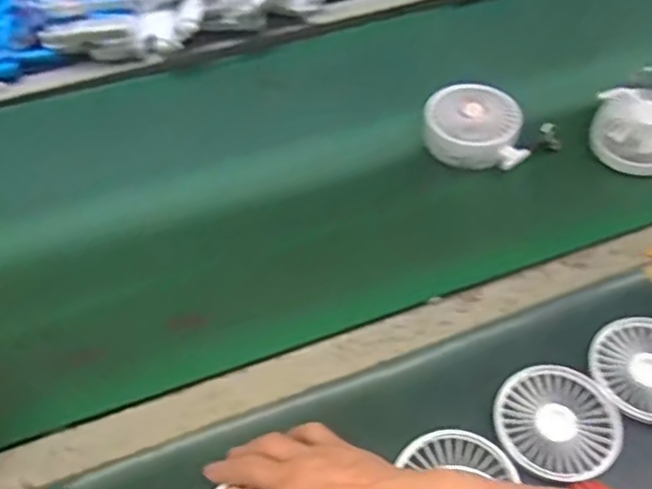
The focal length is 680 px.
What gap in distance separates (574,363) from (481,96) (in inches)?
10.90

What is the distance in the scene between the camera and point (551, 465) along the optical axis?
47.2 cm

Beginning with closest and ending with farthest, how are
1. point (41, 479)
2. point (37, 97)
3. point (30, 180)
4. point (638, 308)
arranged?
point (41, 479) < point (638, 308) < point (30, 180) < point (37, 97)

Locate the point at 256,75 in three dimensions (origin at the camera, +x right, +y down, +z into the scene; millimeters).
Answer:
(-74, -182, 769)

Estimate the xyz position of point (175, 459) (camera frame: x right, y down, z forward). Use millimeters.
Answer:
(-107, 154, 475)

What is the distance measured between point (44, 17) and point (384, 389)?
0.549m

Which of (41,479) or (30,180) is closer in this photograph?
(41,479)

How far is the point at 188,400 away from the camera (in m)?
0.507

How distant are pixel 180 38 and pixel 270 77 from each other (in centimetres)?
10.1

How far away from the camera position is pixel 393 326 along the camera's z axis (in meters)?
0.544

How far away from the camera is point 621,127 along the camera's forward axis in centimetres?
65.3

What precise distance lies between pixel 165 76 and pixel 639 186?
1.630 ft

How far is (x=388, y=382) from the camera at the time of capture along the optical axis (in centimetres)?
49.4

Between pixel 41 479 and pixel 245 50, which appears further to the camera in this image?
pixel 245 50

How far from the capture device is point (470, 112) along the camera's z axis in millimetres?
651

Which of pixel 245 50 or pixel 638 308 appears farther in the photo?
pixel 245 50

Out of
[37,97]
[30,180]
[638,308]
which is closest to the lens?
[638,308]

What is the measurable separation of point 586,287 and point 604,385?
99 mm

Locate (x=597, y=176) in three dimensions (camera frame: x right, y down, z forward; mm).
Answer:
(266, -65, 659)

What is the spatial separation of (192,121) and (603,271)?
0.445 meters

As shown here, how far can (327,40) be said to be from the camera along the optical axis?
814 millimetres

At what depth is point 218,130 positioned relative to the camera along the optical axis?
751 millimetres

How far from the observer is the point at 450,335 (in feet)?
1.761
